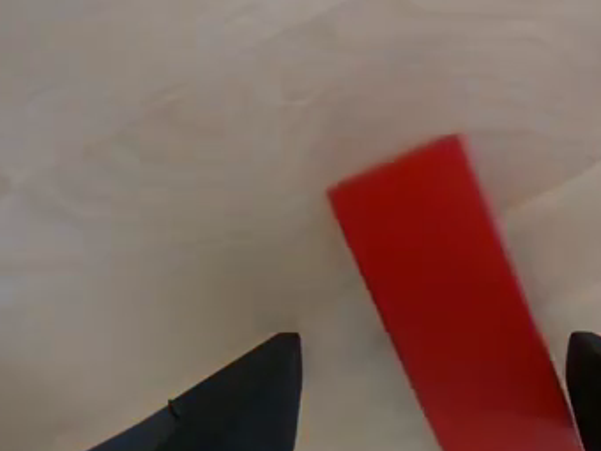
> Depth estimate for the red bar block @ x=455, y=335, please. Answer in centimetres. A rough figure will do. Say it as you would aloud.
eleven centimetres
